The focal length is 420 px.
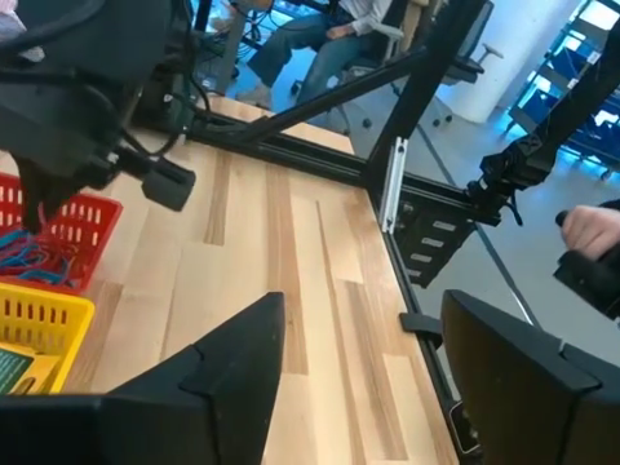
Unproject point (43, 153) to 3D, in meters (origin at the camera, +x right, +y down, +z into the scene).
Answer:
(-0.152, -0.045, 0.246)

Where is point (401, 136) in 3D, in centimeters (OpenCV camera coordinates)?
(14.3, -15.0, 64.9)

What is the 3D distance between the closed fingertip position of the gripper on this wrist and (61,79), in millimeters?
230

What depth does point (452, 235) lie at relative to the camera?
0.787 meters

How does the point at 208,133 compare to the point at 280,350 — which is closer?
the point at 280,350

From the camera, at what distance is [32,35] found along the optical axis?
21.8 centimetres

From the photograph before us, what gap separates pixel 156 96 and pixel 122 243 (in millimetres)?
254

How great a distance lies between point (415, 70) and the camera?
586mm

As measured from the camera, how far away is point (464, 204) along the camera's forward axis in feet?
2.523

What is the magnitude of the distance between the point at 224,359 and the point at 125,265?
0.381 m

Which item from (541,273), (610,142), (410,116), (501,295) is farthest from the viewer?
(610,142)

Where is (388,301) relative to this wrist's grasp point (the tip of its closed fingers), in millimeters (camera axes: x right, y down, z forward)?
(81, 65, 404)

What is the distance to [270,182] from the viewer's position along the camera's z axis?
619 mm

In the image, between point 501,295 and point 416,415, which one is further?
point 501,295

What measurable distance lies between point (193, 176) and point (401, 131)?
406 millimetres

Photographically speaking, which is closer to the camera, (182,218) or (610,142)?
(182,218)

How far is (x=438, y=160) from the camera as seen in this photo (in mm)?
3262

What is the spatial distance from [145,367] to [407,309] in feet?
1.007

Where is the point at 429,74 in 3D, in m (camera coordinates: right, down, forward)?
(0.171, -0.225, 0.588)

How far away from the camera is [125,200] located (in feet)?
1.575

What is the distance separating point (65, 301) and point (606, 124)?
5.594 m

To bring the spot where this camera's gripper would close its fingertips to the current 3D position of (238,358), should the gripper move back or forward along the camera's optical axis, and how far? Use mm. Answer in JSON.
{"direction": "back", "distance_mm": 40}

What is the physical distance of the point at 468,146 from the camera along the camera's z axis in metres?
3.809

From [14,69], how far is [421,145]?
338.5 cm

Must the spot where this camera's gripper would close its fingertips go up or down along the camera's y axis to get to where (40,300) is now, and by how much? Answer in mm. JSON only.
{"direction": "down", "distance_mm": 27}

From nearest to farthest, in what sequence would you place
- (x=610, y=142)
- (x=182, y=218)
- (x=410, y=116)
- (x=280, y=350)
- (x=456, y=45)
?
(x=280, y=350) → (x=182, y=218) → (x=456, y=45) → (x=410, y=116) → (x=610, y=142)

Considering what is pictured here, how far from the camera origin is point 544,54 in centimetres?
410.0
